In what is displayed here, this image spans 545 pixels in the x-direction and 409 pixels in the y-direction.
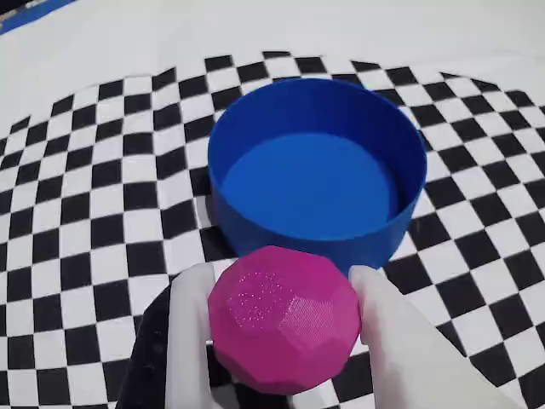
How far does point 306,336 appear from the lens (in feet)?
0.316

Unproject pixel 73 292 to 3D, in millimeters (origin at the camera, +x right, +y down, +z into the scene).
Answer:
(-116, 46, 203)

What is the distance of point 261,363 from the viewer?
0.318 feet

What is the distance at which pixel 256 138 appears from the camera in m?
0.258

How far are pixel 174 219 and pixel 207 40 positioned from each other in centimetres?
16.4

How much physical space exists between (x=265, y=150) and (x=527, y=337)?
17.4 centimetres

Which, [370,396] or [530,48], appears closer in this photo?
[370,396]

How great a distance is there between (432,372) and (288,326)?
1.34 inches

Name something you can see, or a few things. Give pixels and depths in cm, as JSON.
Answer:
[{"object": "box", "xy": [317, 169], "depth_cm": 25.4}, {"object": "pink ball", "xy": [284, 317], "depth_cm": 9.7}]

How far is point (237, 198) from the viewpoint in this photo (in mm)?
240

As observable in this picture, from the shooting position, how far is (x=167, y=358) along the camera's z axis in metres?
0.082

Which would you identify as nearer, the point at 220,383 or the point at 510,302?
the point at 220,383

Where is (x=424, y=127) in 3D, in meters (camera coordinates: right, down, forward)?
(0.073, -0.045, 0.277)

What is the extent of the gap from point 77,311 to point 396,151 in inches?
7.26

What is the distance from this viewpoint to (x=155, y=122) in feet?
0.918

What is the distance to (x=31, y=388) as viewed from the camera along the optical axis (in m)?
0.169

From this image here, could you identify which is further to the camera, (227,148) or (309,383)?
(227,148)

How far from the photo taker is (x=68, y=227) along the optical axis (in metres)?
0.225
